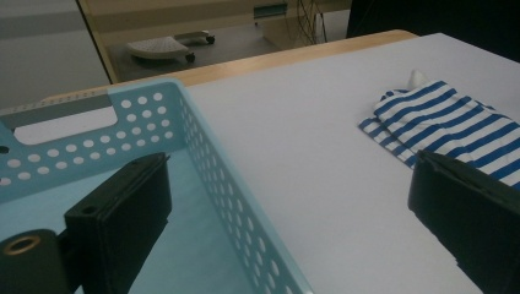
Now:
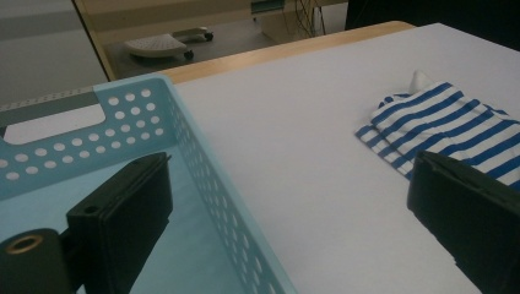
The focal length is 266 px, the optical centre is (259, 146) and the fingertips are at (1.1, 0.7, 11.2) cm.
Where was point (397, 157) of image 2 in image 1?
[397, 146]
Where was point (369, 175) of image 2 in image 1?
[372, 166]
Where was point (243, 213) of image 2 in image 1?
[259, 216]
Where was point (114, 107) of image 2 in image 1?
[126, 109]
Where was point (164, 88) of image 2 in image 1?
[177, 92]
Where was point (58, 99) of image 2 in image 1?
[71, 102]
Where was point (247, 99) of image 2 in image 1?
[253, 104]
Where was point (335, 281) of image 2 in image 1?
[341, 282]
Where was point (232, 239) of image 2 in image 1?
[245, 242]
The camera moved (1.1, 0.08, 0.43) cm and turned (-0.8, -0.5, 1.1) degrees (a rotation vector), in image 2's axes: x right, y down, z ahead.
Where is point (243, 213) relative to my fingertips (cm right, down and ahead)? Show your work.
Same point in image 1: (259, 216)
Lens distortion: small
Corrected for the turn = (259, 216) rotated by (0.8, 0.5, -1.1) degrees = (263, 212)
Parallax in x = 263 − 243 = 20 px
Pixels from centre = 263 − 259 = 4 px
Depth = (focal length × move right − pixels from centre × move ahead) / parallax = (266 × 1.1 − 4 × 0.43) / 20 = (292.6 − 1.72) / 20 = 290.88 / 20 = 14.5 cm
Right of the camera = (x − centre x) × depth / focal length = (243 − 259) × 14.5 / 266 = -0.9 cm
Down from the camera = (y − centre y) × depth / focal length = (213 − 146) × 14.5 / 266 = 3.7 cm
From the fingertips = (right, down, depth) − fingertips = (-0.9, 3.7, 14.5) − (1.1, 0.7, 11.2) = (-2.0, 3.0, 3.3) cm
Between the fingers? no
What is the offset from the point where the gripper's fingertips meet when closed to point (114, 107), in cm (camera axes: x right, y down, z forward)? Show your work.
Same point in image 1: (126, 109)
Lens distortion: small
Corrected for the turn = (126, 109) rotated by (0.8, 0.5, -1.1) degrees = (128, 108)
Parallax in x = 128 − 114 = 14 px
Pixels from centre = 128 − 259 = -131 px
Depth = (focal length × move right − pixels from centre × move ahead) / parallax = (266 × 1.1 − (-131) × 0.43) / 14 = (292.6 − (-56.33)) / 14 = 348.93 / 14 = 24.9 cm
Right of the camera = (x − centre x) × depth / focal length = (114 − 259) × 24.9 / 266 = -13.6 cm
Down from the camera = (y − centre y) × depth / focal length = (107 − 146) × 24.9 / 266 = -3.7 cm
From the fingertips = (right, down, depth) − fingertips = (-13.6, -3.7, 24.9) − (1.1, 0.7, 11.2) = (-14.7, -4.4, 13.7) cm
Between the fingers? no
